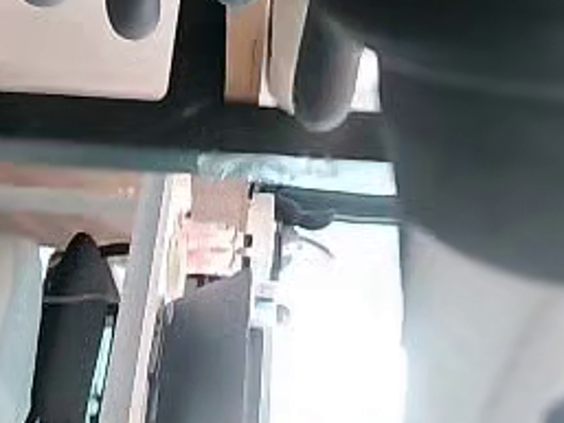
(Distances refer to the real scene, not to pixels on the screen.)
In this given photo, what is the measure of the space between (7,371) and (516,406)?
1.143m

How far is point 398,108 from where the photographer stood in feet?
0.221

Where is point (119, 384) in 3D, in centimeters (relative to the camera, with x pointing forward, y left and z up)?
(92.1, 22.3, -23.6)

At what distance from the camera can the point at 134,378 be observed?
0.926 metres

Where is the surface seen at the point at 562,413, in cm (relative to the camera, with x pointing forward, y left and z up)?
(8.3, -3.0, -2.2)

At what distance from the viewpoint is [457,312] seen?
0.078 m

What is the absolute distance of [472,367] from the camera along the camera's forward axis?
82 mm

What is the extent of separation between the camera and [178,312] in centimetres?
108.6

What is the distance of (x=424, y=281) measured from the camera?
0.080m

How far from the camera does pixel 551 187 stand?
0.062 meters

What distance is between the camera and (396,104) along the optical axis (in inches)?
2.66

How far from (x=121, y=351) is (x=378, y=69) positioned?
3.056ft

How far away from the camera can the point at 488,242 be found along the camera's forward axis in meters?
0.069

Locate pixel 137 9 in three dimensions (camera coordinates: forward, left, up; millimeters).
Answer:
(165, 37, 53)
